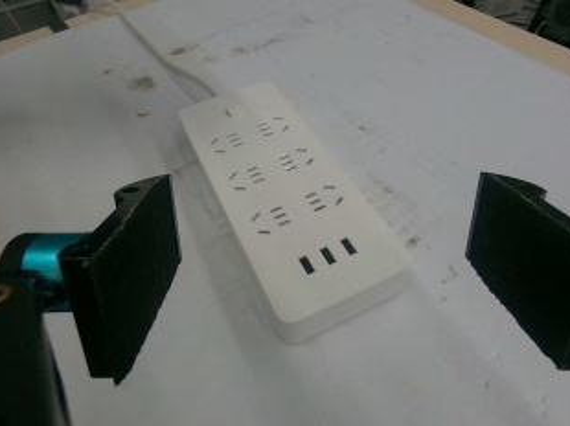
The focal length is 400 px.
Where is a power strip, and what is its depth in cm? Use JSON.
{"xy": [326, 254], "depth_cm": 23.7}
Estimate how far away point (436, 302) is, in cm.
24.6
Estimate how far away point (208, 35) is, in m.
0.475
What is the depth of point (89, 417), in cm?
21.6
